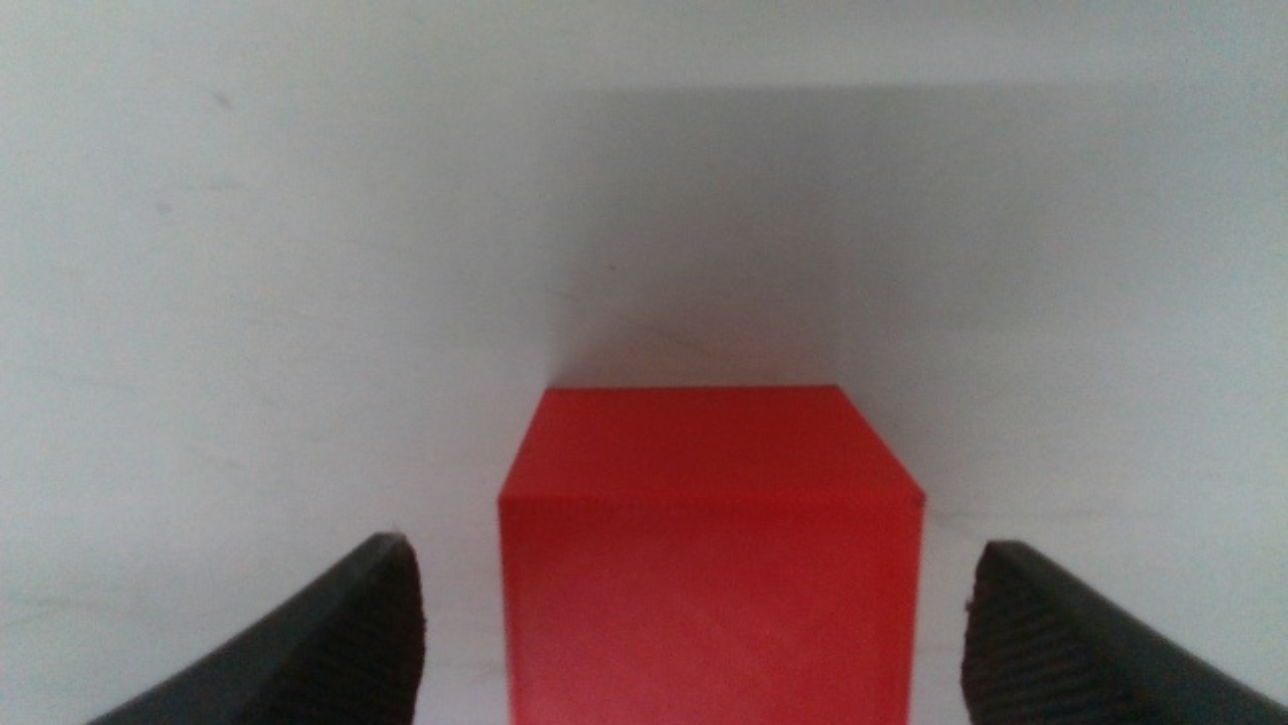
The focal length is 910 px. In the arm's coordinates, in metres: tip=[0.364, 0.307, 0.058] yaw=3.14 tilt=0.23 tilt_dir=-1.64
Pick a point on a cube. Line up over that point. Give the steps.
Cube: pixel (705, 548)
Going straight down, the gripper lands at: (686, 612)
Gap right in the picture ≈ 0.001 m
Gap up in the picture ≈ 0.014 m
Picture right, in the arm's axes = (cos(yaw), sin(yaw)) = (cos(3.14), sin(3.14)) = (-1.000, 0.002)
Picture up, in the arm's axes = (-sin(yaw), cos(yaw)) = (-0.002, -1.000)
Move = gap right × picture right + gap up × picture up = 0.001 × (-1.000, 0.002) + 0.014 × (-0.002, -1.000) = (-0.001, -0.014) m
Goal = tip + move = (0.364, 0.307) + (-0.001, -0.014) = (0.363, 0.293) m
Length of the move = √((-0.001)² + (-0.014)²) = 0.014 m
Lined up before the move (within 0.02 m)? 0.014 < 0.02, so yes
